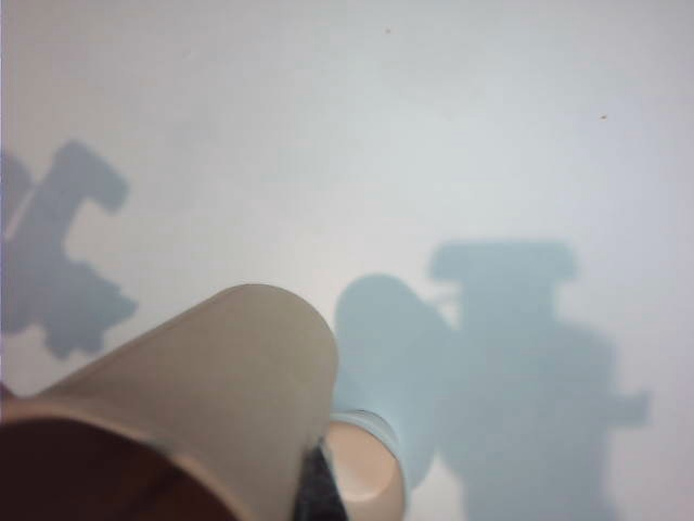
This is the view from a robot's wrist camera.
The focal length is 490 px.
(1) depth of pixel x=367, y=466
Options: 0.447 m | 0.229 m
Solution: 0.229 m
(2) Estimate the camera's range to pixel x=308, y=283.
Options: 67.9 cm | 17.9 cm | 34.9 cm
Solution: 34.9 cm
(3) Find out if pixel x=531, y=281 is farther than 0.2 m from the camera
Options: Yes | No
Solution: Yes
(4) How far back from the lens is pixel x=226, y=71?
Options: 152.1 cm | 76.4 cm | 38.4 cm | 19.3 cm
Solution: 38.4 cm
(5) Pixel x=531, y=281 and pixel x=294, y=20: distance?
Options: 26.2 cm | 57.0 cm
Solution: 26.2 cm
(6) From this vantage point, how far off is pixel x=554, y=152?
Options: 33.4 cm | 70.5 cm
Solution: 33.4 cm
